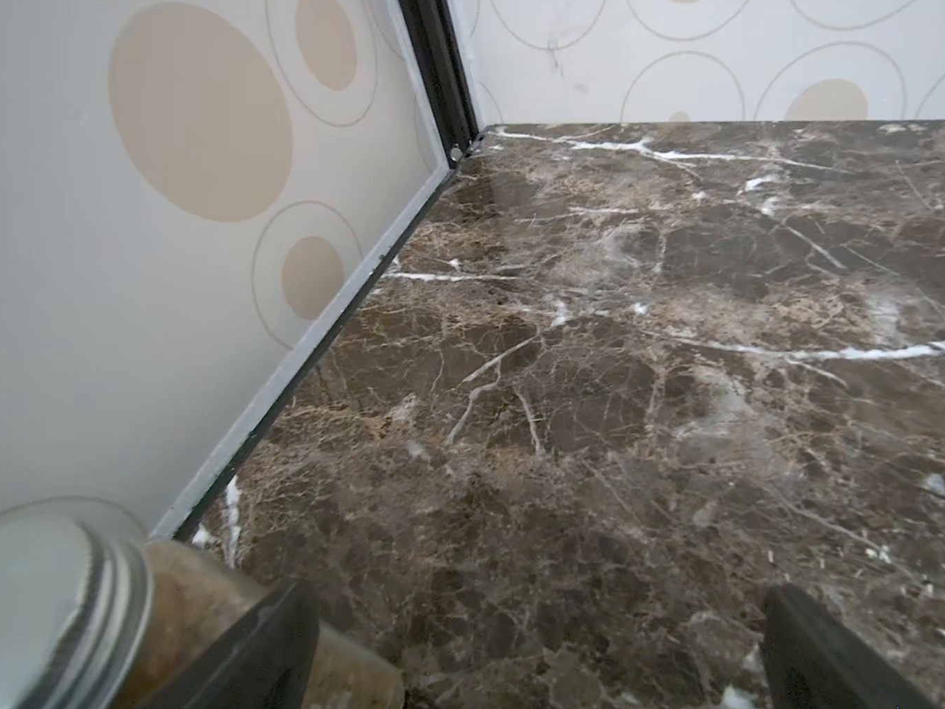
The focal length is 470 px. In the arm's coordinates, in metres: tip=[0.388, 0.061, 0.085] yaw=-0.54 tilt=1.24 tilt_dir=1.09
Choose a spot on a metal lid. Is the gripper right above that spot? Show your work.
Metal lid: at (5, 641)
Going straight down, the gripper lands at: (571, 686)
Offset right in the image ≈ -0.076 m
Offset up in the image ≈ -0.012 m (measured parallel to the ground, though from here the point appears above the landing spot)
Image right, in the arm's axes = (cos(yaw), sin(yaw)) = (cos(-0.54), sin(-0.54)) = (0.858, -0.514)
Image up, in the arm's axes = (-sin(yaw), cos(yaw)) = (0.514, 0.858)
Move = offset right · image right + offset up · image up = -0.076 · (0.858, -0.514) + (-0.012) · (0.514, 0.858) = (-0.071, 0.029) m
Goal = tip + move = (0.388, 0.061) + (-0.071, 0.029) = (0.317, 0.090) m
Distance to move = √((-0.071)² + 0.029²) = 0.077 m
Lined up (within 0.02 m)? 0.077 ≥ 0.02, so no
